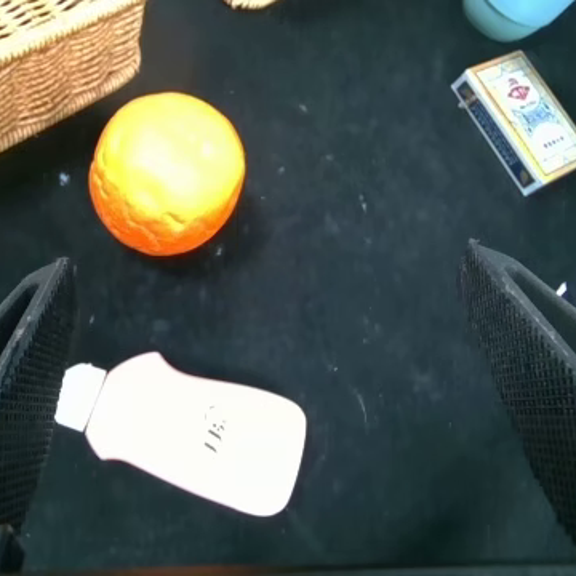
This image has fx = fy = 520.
**Question:** Does the orange at (168, 159) have a width smaller than 1 inch?
**Answer:** no

**Question:** Express, in the camera's frame, the shift needed to bring the orange at (168, 159) to the location of the bottle at (208, 432): left/right, up/down, forward/back. (Unit: inches)
**Answer:** 0.7 inches right, 4.6 inches down, 0.3 inches forward

